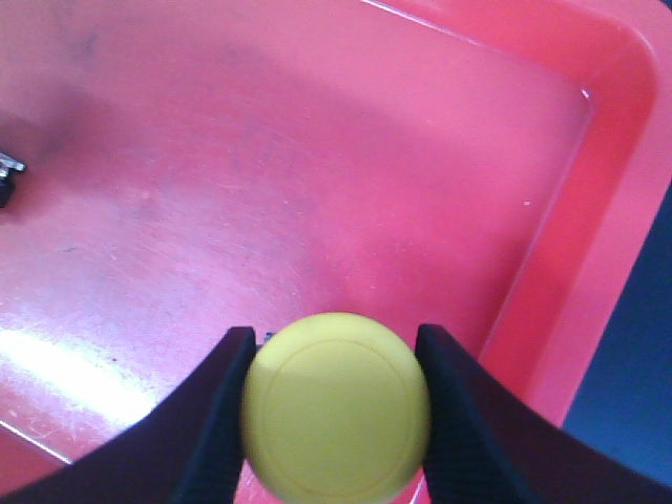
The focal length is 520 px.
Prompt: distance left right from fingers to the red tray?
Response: Right: 50 mm.

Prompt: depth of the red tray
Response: 213 mm.

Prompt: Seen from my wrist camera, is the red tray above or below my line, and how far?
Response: Up: 22 mm.

